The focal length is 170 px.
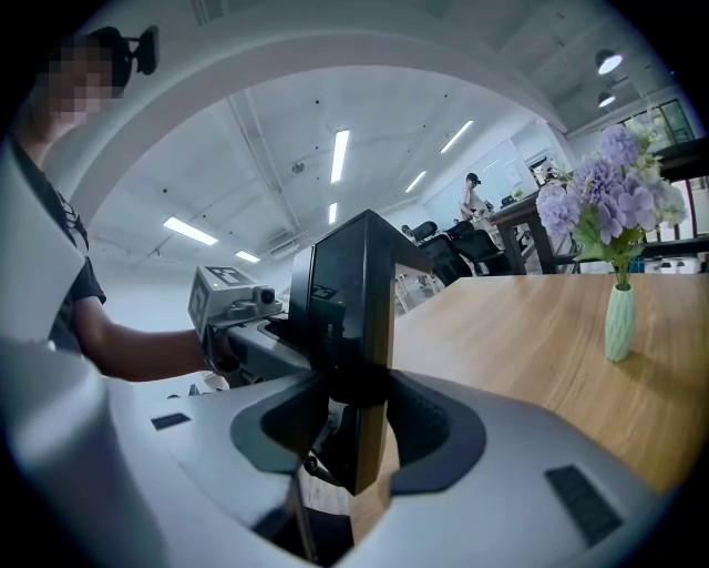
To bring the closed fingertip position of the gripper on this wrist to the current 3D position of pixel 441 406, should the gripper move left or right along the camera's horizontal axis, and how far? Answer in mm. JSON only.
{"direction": "right", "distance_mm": 42}

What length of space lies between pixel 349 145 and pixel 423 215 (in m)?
3.749

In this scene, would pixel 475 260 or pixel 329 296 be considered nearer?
pixel 329 296

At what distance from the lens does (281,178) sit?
2.823 m

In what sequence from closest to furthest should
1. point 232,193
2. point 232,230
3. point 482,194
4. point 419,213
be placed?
point 232,193 → point 232,230 → point 482,194 → point 419,213

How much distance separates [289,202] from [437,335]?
430.0 centimetres

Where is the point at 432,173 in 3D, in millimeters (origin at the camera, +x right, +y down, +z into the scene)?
(2537, -3849, 4733)

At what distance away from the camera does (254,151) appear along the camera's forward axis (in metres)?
1.820

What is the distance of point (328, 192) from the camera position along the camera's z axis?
4.055m

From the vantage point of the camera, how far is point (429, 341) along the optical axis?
504 millimetres

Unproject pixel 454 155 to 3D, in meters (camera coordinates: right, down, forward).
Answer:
(2.984, -4.042, 3.913)

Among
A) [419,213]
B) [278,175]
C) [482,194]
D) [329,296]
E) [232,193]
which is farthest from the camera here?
[419,213]

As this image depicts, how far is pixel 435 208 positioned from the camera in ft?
16.992

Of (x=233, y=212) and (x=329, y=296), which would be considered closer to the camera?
(x=329, y=296)

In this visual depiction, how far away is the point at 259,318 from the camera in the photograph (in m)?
0.170

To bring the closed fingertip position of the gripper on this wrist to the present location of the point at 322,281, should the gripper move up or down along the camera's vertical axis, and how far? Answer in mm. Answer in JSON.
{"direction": "up", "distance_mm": 58}

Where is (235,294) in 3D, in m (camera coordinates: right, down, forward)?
(-0.134, 0.008, 0.161)

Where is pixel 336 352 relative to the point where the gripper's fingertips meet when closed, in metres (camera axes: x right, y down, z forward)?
(-0.007, -0.010, 0.001)

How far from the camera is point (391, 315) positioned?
4.15 inches

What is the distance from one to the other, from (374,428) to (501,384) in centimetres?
30.1

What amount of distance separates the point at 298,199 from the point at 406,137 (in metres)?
3.000

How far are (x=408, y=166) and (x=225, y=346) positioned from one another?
5.830 meters

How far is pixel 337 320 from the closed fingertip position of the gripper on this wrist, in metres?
0.032

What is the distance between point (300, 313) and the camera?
132 millimetres

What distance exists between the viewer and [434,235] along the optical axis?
1.519 metres

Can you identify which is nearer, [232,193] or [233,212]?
[232,193]

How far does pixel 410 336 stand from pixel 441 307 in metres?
0.205
